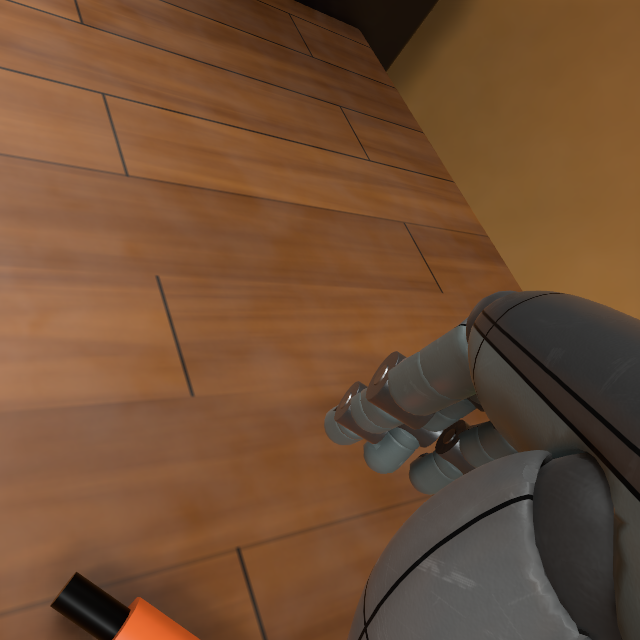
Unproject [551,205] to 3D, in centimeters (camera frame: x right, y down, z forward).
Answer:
(34.0, -16.8, 88.1)

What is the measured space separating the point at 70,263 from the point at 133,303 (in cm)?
4.3

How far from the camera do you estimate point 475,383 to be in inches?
4.94

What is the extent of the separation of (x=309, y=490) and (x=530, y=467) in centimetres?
28.8

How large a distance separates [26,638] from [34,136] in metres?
0.310

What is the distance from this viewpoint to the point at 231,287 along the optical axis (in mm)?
426

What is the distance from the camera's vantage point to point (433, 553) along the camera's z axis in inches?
3.46

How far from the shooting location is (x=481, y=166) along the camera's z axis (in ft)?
3.200

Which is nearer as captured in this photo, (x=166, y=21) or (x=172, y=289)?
(x=172, y=289)

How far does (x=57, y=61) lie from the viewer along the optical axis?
465 mm

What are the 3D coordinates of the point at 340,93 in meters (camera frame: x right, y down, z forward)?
(0.025, -0.273, 0.723)

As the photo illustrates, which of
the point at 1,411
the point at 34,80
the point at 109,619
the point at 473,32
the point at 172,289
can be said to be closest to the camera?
the point at 109,619

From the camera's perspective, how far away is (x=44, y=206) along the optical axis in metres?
0.376

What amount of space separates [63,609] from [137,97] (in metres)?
0.396

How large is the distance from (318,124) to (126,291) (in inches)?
13.92

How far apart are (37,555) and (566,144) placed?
0.848 metres

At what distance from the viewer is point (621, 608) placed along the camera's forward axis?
70 millimetres

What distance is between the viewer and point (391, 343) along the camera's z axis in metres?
0.491

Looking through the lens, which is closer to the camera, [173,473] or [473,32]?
[173,473]

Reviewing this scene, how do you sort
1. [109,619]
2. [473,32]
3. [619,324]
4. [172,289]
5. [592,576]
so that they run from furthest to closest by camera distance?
1. [473,32]
2. [172,289]
3. [109,619]
4. [619,324]
5. [592,576]

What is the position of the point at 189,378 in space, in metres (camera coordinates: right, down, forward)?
(-0.078, 0.035, 0.361)

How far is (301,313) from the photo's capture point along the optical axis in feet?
1.480

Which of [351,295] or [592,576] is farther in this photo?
[351,295]
